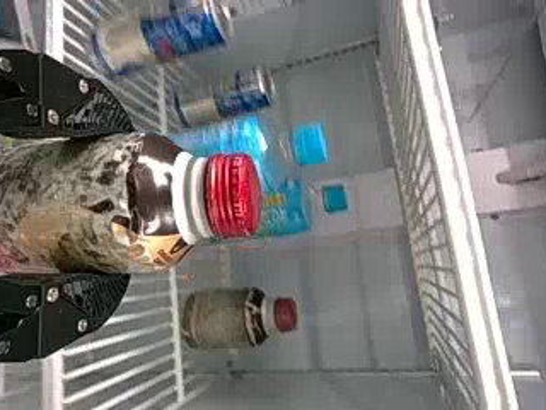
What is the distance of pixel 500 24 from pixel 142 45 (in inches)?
18.80

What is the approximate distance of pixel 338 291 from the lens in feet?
1.798

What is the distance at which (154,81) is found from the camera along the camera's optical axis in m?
0.452

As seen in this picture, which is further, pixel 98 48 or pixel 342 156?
pixel 342 156

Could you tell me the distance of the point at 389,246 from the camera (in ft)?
1.765

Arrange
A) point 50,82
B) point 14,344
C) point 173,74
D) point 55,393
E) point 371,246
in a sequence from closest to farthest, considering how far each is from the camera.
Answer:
point 14,344 → point 50,82 → point 55,393 → point 173,74 → point 371,246

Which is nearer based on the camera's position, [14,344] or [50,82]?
[14,344]

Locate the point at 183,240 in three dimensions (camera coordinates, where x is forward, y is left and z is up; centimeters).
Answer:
(14.0, 3.4, -1.3)

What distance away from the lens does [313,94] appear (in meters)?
0.601

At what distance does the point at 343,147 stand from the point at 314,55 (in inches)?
5.93

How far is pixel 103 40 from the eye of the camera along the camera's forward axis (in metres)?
0.337

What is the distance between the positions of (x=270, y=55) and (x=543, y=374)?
1.784ft

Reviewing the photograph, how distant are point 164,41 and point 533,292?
51.9cm

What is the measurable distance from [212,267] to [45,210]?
0.427 meters

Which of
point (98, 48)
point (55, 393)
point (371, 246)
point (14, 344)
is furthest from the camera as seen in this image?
point (371, 246)

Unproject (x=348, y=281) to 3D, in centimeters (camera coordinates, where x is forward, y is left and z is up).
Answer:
(54.6, -10.9, -11.0)

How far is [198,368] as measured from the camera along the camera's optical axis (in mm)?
478

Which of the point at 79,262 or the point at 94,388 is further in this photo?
the point at 94,388

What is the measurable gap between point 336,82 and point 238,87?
0.202 metres

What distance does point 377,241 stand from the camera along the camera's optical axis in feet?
1.785

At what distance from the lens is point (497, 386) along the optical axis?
18.6cm

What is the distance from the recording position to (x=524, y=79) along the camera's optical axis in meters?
0.513

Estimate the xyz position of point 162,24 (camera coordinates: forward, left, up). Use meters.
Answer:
(0.321, 0.098, 0.160)
